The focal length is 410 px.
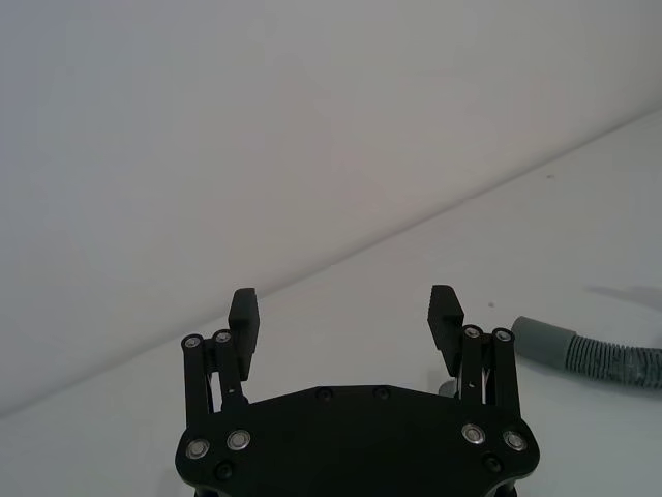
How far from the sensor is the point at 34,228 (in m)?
0.290

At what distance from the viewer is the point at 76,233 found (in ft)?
1.007

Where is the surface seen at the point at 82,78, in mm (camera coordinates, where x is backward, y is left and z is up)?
(-270, 166, 115)

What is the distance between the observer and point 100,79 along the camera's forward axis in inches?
10.87

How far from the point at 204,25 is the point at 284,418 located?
0.298m

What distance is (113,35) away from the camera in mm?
270

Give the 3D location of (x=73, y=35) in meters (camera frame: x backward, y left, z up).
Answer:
(-0.259, 0.165, 0.138)

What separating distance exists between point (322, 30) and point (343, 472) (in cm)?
35.2

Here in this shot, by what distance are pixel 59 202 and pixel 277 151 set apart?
177mm

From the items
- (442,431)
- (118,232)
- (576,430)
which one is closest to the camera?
(442,431)

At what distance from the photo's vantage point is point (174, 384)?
295 mm

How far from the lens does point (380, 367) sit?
28.9cm

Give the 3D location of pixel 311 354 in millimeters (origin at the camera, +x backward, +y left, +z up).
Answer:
(-306, 14, -78)

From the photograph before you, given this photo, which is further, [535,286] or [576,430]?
[535,286]

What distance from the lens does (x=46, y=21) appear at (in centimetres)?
25.0

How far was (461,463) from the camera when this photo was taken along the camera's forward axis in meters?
0.086

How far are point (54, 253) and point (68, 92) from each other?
118 mm

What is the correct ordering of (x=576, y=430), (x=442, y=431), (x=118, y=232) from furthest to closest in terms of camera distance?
(x=118, y=232) → (x=576, y=430) → (x=442, y=431)

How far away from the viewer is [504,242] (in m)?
0.409

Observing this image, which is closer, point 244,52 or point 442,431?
point 442,431

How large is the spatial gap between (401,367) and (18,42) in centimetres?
32.1

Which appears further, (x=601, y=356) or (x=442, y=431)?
(x=601, y=356)

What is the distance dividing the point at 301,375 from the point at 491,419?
0.207 metres
